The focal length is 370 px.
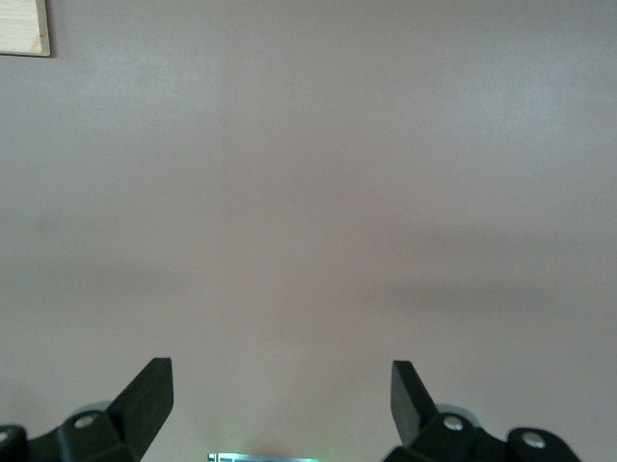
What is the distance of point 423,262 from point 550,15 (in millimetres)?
365

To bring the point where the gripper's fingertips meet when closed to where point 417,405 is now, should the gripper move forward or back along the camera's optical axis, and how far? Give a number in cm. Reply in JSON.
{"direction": "back", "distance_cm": 4.8}

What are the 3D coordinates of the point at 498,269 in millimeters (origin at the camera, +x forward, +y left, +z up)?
(564, -286, -56)

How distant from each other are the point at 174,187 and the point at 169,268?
0.125m

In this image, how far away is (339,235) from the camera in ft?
1.814

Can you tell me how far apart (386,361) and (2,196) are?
63.3 cm

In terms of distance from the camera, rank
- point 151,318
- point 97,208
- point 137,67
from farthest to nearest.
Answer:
point 151,318, point 97,208, point 137,67

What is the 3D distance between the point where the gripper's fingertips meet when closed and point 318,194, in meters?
0.392

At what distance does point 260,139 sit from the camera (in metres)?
0.519

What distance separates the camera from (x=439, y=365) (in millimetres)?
606

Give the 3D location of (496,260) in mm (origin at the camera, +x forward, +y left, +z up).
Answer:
(561, -280, -42)

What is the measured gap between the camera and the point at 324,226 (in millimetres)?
550

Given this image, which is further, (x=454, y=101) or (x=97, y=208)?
(x=97, y=208)

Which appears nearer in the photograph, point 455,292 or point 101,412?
point 101,412

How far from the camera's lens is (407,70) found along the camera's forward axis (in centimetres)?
49.6

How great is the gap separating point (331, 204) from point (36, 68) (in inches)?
17.32

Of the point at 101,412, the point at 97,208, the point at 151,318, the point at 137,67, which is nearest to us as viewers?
the point at 101,412

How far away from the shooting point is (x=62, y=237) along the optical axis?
0.555 meters

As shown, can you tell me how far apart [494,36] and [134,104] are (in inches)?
19.29

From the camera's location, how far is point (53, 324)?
1.938 feet

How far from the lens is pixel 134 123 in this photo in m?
0.514

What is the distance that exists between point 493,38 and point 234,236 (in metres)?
0.444

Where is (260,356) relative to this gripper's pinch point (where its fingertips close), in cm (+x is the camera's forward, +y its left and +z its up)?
(44.0, 7.1, -14.2)

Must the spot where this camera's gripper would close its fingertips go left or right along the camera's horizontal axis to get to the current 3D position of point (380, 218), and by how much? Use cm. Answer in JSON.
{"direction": "right", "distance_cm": 11.2}

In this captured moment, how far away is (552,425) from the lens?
633 millimetres

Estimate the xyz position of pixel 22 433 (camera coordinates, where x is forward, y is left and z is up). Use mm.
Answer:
(123, 96, -67)

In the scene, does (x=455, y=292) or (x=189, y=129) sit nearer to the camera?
(x=189, y=129)
